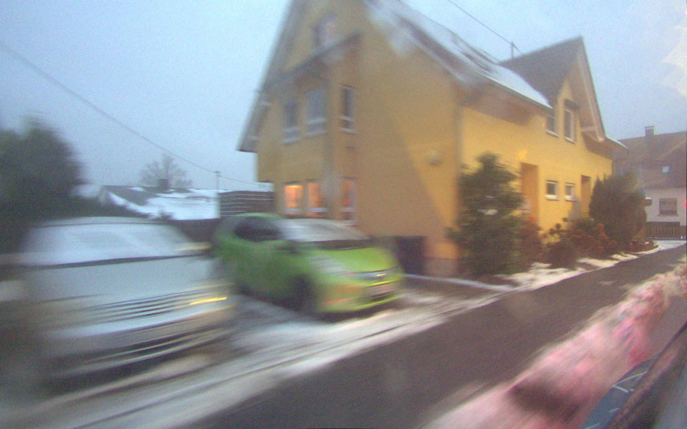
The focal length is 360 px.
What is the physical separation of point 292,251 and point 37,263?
9.46 feet

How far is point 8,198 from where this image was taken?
7384mm

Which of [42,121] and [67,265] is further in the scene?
[42,121]

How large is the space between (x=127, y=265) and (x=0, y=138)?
7600 millimetres

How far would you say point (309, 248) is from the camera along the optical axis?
16.7 ft

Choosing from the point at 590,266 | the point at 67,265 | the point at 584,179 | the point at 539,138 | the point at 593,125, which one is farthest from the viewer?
the point at 584,179

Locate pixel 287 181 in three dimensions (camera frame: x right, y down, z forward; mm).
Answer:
(-1803, -985, 12516)

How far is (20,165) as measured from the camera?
754 cm

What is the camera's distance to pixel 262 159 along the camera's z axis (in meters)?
15.6

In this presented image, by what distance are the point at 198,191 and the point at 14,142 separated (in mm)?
27983

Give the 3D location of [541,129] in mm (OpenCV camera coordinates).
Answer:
(6694, -2587, 11758)

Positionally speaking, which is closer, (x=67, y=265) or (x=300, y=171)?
(x=67, y=265)

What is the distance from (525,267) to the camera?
8113 millimetres

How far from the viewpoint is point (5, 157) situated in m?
8.27

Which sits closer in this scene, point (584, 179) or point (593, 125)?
point (593, 125)

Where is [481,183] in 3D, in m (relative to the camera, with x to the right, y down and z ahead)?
(3.31, -0.61, 8.25)

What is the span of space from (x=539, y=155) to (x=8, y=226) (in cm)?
1426

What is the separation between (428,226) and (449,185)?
114 cm

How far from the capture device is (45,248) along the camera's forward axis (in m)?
3.63

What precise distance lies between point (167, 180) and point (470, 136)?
3302 cm

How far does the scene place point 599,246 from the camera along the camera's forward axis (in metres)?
10.7

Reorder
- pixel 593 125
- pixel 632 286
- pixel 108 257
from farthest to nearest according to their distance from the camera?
1. pixel 593 125
2. pixel 632 286
3. pixel 108 257

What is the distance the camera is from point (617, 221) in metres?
12.0
